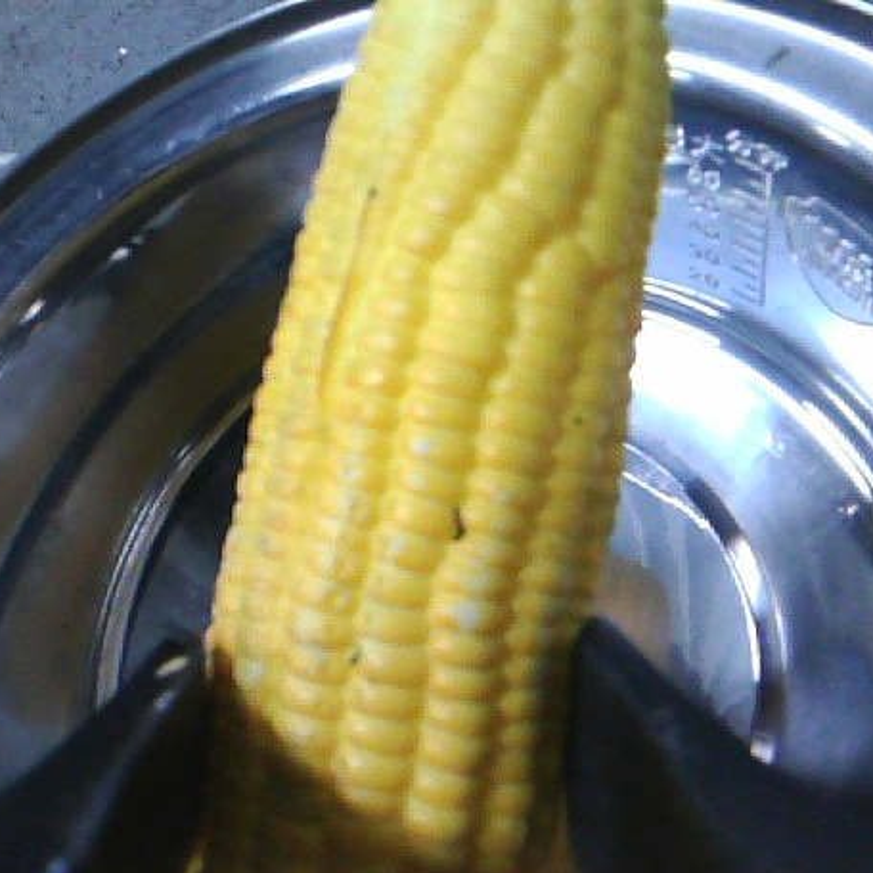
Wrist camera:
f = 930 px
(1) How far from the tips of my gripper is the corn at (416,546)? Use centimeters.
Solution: 2.6 cm
